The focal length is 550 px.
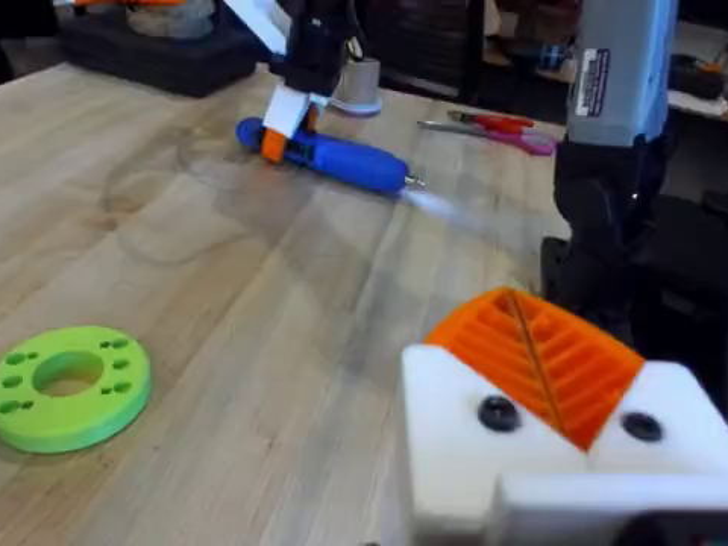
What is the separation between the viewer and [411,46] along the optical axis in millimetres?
1778

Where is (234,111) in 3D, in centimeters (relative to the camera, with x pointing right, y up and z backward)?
(-17.4, 21.8, -75.2)

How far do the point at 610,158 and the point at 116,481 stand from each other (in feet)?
1.233

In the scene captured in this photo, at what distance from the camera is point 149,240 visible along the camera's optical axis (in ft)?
1.593

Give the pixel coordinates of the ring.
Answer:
[64, 385]

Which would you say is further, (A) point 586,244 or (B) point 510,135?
(B) point 510,135

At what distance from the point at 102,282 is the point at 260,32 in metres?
0.291

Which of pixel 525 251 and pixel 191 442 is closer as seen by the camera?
pixel 191 442

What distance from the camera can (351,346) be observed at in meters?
0.409

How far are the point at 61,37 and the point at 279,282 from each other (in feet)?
1.950

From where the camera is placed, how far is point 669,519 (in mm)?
79

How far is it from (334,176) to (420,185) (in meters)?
0.102

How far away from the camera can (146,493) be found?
0.297m

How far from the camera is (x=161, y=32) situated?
76.8 centimetres

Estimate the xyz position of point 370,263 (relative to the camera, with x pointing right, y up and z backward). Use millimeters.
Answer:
(7, 9, -499)

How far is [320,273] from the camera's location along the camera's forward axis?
47.7 cm

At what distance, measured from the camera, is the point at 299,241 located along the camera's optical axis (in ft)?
1.689

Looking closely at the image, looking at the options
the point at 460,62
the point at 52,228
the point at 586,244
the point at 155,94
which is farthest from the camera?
the point at 460,62
